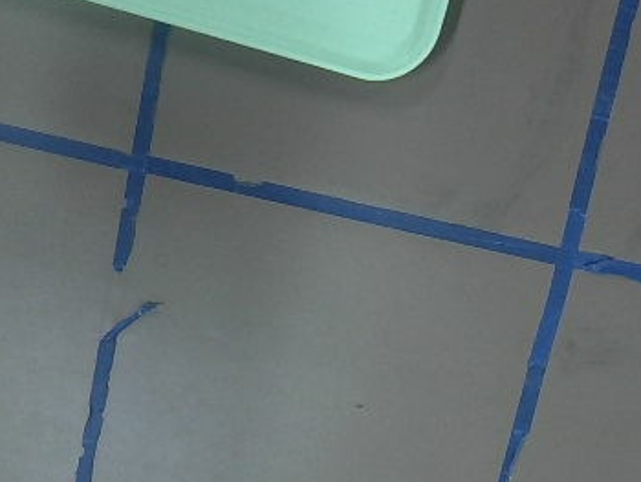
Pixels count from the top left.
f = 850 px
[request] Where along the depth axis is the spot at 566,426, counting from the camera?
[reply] 46.0 cm
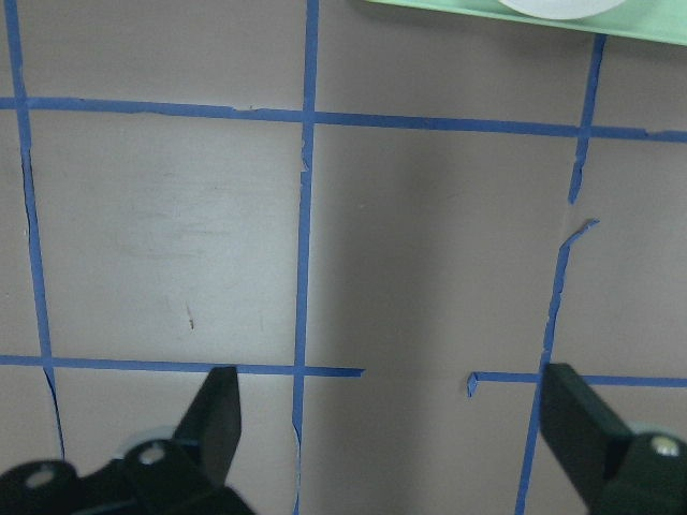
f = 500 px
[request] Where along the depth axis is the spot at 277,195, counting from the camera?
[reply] 43.9 cm
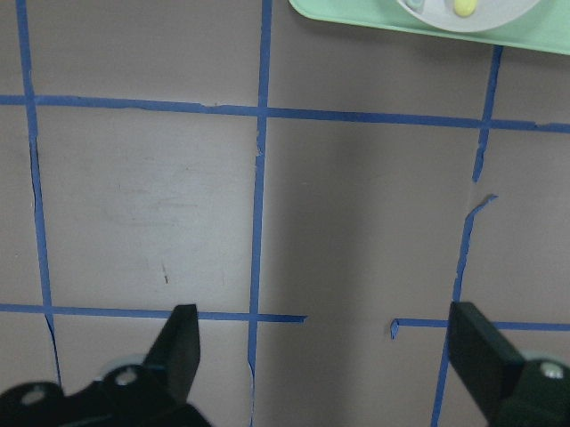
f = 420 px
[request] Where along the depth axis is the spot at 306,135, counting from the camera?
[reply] 44.2 cm
